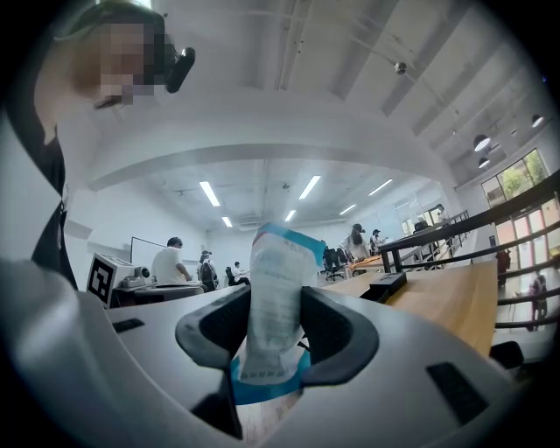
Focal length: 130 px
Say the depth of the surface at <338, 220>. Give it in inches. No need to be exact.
Estimated at 294 inches.
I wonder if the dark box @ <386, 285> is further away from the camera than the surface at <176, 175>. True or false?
False.
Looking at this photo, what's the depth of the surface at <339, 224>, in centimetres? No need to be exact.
The surface at <339, 224> sits about 742 centimetres away.
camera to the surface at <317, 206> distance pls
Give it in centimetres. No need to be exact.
It's 691 centimetres away.
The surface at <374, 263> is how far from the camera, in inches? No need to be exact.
I'd say 66 inches.
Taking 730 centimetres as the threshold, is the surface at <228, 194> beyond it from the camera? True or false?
False.
